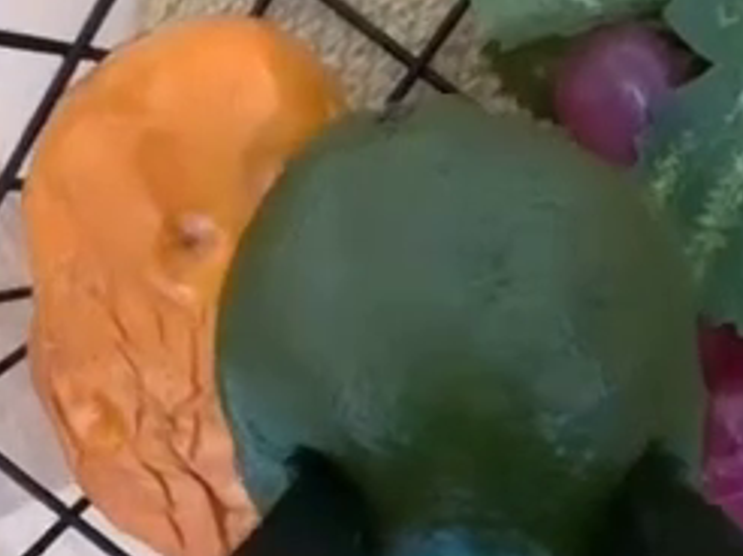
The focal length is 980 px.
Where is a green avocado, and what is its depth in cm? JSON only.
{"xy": [460, 327], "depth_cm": 9.1}
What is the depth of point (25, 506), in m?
0.21
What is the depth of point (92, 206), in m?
0.12
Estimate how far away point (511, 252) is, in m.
0.09
